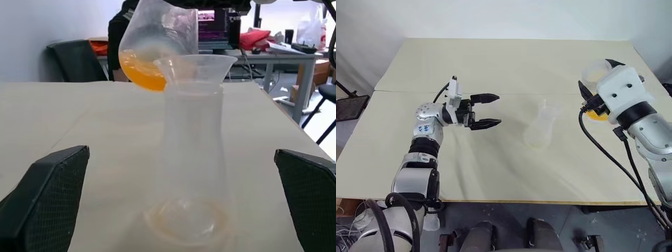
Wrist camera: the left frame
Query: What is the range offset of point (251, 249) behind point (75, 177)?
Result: 12.4 centimeters
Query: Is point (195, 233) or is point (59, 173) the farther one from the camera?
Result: Point (195, 233)
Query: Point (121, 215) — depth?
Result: 24.5 centimeters
